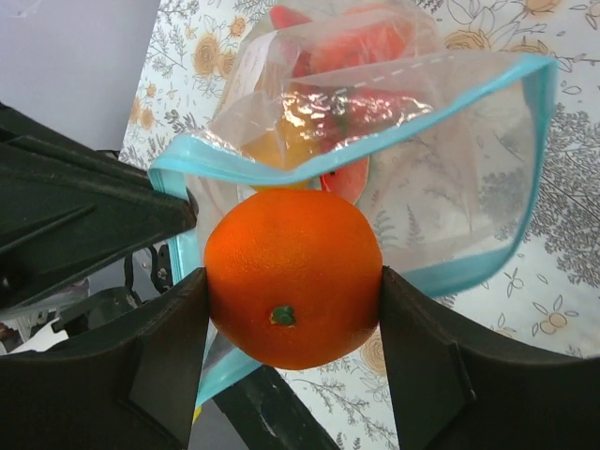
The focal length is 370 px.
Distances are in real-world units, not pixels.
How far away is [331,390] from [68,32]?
51.4 cm

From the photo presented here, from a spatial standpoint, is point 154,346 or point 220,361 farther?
point 220,361

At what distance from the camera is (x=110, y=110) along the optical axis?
54.3 cm

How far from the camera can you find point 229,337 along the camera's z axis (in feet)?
0.446

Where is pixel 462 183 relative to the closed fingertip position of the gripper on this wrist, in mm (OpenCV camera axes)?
(118, -52, 114)

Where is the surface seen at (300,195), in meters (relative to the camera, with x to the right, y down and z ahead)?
(0.000, -0.012, 0.132)

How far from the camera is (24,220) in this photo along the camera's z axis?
131 millimetres

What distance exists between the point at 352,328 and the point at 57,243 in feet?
0.377

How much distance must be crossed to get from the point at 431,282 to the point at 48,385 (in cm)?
13.0

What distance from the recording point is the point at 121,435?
0.071m

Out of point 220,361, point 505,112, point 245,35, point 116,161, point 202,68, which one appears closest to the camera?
point 116,161

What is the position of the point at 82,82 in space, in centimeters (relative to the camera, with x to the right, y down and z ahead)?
(-29.5, -19.9, 49.3)

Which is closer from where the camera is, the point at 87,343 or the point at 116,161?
the point at 87,343

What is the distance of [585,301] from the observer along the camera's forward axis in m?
0.226

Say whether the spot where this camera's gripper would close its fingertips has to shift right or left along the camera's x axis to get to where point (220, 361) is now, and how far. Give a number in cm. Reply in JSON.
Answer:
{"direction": "left", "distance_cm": 3.5}

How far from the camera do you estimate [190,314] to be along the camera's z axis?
0.109m

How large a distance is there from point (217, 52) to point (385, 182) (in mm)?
247

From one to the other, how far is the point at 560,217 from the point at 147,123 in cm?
48.0

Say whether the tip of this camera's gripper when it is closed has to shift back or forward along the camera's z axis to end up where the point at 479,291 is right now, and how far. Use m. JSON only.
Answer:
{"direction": "forward", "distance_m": 0.114}

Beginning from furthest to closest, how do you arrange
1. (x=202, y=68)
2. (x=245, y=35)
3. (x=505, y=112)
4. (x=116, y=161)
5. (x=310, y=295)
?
(x=202, y=68)
(x=245, y=35)
(x=505, y=112)
(x=116, y=161)
(x=310, y=295)

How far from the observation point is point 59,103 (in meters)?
0.492

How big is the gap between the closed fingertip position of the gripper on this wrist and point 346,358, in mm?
220

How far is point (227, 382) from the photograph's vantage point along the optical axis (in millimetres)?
167

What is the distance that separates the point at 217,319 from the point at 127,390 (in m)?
0.064

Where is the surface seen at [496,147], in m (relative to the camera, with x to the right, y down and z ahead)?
(0.133, -0.055, 0.247)

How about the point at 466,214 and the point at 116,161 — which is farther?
the point at 466,214

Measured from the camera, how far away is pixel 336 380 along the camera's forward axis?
1.147 ft
